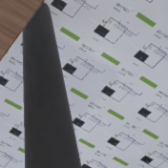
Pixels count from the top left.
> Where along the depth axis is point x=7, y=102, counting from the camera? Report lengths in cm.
129.3 cm
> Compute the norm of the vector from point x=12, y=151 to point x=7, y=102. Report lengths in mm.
239 mm
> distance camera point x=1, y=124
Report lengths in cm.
134.5 cm
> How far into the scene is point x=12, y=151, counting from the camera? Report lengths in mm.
1427 mm
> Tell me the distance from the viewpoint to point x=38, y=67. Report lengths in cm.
76.6 cm
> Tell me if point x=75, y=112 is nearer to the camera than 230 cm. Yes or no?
yes
